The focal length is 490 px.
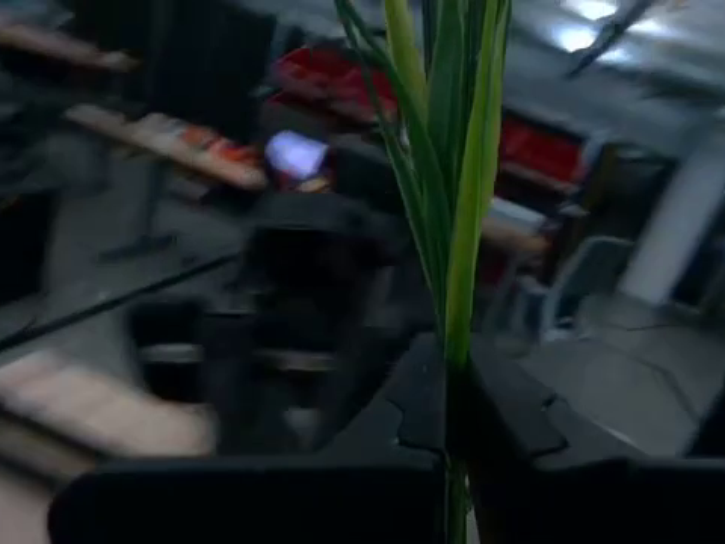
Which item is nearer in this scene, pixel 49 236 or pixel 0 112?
pixel 49 236

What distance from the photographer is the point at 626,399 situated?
3.114 metres

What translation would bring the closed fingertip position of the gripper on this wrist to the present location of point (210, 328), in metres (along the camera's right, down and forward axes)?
(-0.095, 0.008, 0.141)

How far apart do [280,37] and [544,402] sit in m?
3.734

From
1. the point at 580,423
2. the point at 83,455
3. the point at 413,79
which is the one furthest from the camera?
the point at 83,455

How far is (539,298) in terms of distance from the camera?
104.83 inches

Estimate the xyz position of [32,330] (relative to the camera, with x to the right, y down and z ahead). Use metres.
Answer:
(-1.339, 0.239, 2.125)

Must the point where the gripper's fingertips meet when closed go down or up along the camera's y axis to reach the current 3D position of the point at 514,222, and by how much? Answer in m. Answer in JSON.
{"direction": "up", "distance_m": 0.261}

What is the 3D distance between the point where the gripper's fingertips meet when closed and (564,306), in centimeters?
280.7

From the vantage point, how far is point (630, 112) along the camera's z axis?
3876 millimetres

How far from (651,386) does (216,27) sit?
400.2cm

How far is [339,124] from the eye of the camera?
3.200 m

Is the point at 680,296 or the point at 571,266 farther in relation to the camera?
the point at 680,296

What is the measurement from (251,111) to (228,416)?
139.28 inches

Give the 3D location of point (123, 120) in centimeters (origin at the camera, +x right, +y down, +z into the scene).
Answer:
(-137.9, -88.1, 298.5)

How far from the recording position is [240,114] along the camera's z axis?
11.509 ft

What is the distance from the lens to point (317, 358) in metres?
0.255

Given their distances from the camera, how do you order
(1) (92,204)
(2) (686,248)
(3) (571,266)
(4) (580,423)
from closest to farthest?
(4) (580,423) → (3) (571,266) → (1) (92,204) → (2) (686,248)

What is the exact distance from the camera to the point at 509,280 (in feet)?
8.484

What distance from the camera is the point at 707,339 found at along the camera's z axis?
4277 mm

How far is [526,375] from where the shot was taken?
3.20 inches

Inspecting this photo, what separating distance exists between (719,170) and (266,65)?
372.5 centimetres

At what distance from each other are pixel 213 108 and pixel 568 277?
2622mm

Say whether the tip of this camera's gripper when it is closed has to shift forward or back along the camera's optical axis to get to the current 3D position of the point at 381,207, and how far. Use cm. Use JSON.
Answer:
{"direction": "forward", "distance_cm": 18.7}

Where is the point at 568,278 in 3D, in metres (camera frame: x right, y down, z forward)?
(1.143, 0.038, 2.602)

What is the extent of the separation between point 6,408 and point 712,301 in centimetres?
499.9

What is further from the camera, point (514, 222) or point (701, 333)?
point (701, 333)
